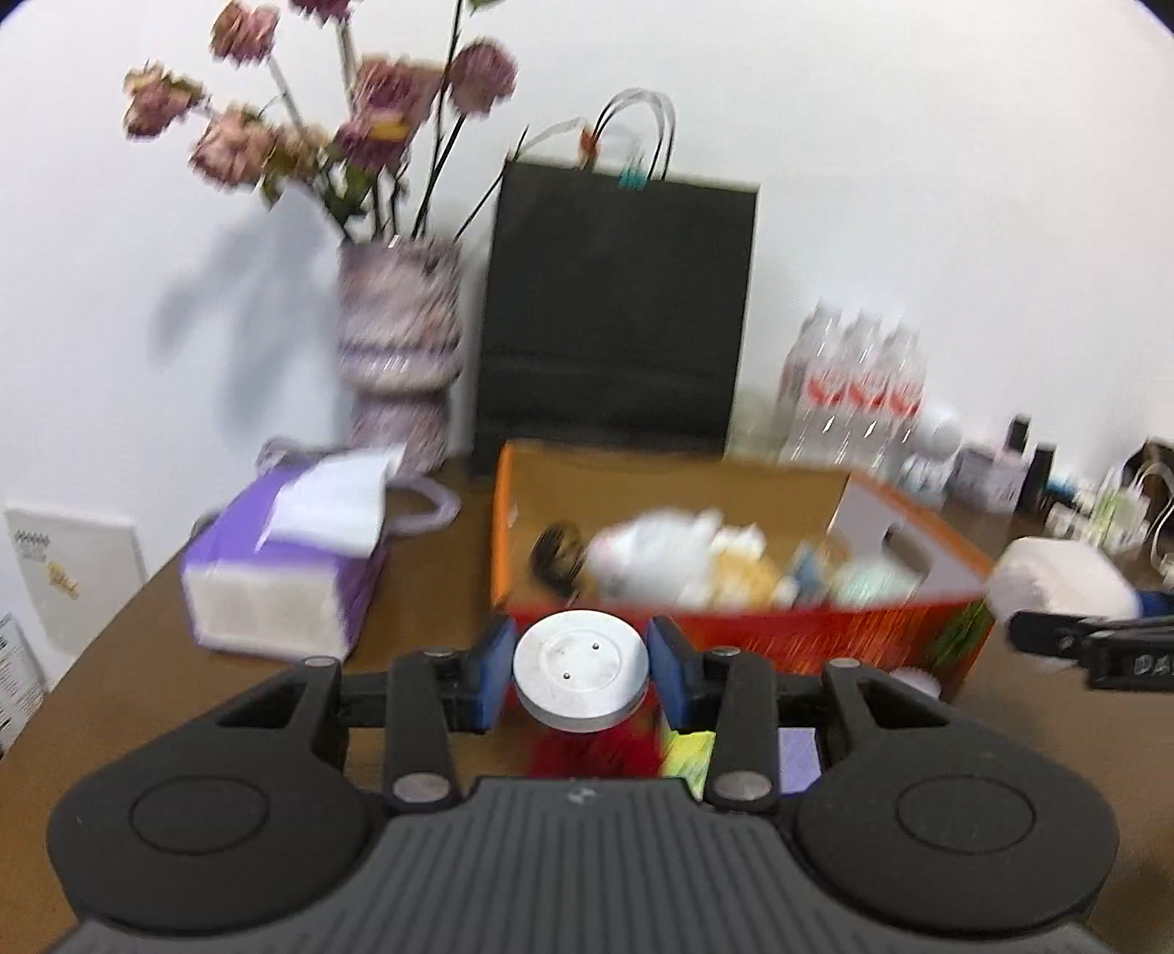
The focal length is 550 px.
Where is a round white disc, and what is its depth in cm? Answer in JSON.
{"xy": [580, 672], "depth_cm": 13.2}
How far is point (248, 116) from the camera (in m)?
0.302
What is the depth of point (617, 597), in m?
0.262
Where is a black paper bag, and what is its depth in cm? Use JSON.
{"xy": [617, 309], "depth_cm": 50.7}
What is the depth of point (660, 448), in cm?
55.4
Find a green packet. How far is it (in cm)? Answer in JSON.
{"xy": [687, 753], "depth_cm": 22.6}
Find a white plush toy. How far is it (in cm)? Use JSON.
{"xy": [654, 558], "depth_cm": 25.0}
